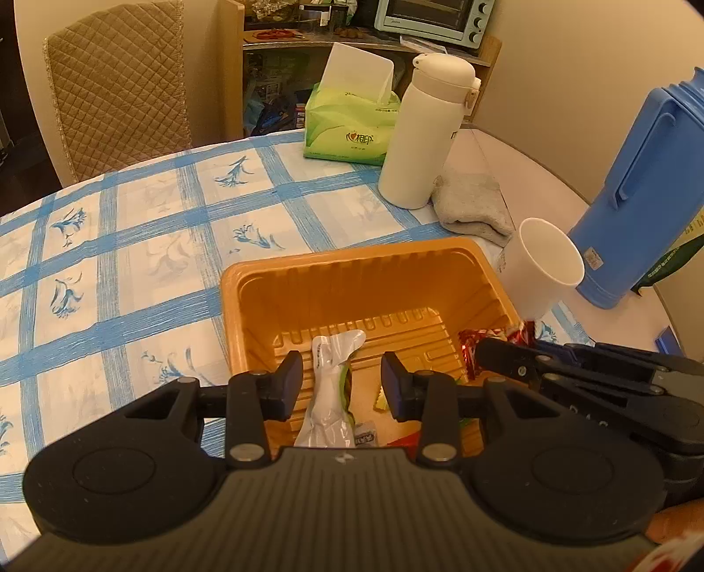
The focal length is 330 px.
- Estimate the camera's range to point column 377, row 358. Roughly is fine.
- 0.27 m
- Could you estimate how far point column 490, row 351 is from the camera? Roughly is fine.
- 0.17 m
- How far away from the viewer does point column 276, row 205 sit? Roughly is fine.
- 0.36 m
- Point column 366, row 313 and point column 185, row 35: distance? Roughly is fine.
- 1.11 m
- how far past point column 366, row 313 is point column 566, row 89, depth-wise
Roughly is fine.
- 0.44 m
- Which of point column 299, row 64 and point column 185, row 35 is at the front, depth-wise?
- Point column 185, row 35
